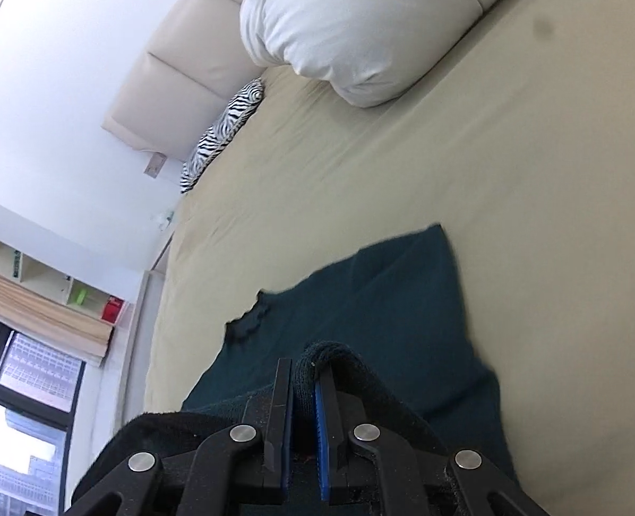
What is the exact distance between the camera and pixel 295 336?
14.65 inches

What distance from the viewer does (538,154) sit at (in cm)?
22.6

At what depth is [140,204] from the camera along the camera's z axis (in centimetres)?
196.5

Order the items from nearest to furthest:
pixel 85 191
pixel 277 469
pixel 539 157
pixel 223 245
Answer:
pixel 277 469, pixel 539 157, pixel 223 245, pixel 85 191

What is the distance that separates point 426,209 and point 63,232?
2.145 metres

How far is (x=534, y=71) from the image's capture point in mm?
253

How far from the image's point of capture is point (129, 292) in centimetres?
200.6

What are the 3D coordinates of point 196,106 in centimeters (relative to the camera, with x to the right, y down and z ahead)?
(-61.5, -79.8, 149.8)

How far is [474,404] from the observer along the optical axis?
0.628 feet

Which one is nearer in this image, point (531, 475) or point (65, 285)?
point (531, 475)

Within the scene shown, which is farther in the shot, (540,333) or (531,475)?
(540,333)

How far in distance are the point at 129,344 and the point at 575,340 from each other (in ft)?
5.998

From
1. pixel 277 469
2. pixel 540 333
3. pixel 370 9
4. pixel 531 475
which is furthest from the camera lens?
pixel 370 9

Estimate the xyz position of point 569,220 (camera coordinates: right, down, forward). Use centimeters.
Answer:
(18.3, -3.2, 18.7)

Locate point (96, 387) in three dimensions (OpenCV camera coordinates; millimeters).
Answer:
(-1729, 979, 2005)

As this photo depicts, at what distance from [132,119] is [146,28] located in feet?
1.760

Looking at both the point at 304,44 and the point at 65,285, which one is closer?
the point at 304,44

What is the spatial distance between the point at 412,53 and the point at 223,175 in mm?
855

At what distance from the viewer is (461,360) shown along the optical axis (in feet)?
0.697

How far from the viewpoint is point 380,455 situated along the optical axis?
0.064m

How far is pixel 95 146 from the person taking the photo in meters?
1.618

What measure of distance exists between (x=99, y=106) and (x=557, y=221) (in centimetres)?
211.4

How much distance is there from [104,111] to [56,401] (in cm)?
216.2
